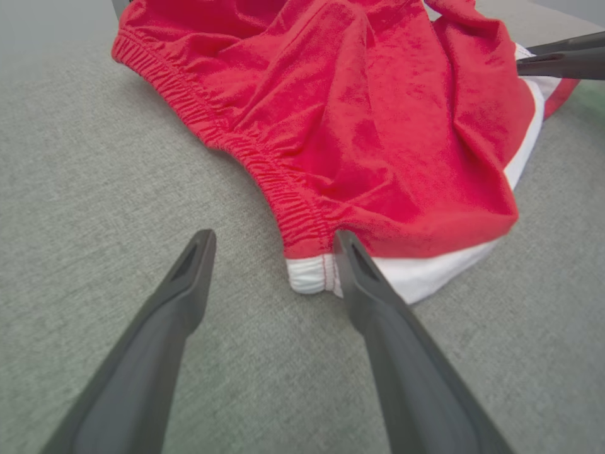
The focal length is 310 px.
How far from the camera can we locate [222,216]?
13.7 centimetres

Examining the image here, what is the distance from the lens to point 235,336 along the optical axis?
0.362 ft

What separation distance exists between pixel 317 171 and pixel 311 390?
8.9 cm

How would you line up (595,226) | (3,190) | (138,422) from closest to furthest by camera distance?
1. (138,422)
2. (3,190)
3. (595,226)

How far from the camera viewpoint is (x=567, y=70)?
199 mm

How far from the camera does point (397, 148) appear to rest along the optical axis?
0.529 ft

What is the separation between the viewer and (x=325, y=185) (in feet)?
0.438

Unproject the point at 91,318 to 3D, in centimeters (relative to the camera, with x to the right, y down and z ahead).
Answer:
(-7.6, 3.3, 10.6)

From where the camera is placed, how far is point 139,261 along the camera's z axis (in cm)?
12.0

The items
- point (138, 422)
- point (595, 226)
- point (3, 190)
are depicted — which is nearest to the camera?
point (138, 422)

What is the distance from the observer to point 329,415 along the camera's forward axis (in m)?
0.102

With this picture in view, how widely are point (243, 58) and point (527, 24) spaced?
347 millimetres

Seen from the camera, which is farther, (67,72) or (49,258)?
(67,72)

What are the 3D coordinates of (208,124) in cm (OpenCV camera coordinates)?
(-4.9, -5.4, 15.7)

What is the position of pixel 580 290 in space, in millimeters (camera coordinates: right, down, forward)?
(123, 28, 140)

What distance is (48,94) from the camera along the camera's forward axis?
18.3 cm

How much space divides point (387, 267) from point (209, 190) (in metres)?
0.087

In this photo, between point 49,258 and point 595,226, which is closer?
point 49,258

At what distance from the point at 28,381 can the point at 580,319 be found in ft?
0.686

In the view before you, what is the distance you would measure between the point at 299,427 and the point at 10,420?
0.090 metres

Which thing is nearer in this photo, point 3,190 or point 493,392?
point 493,392

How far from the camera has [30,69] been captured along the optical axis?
0.684 feet

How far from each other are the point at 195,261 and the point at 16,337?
0.075 m
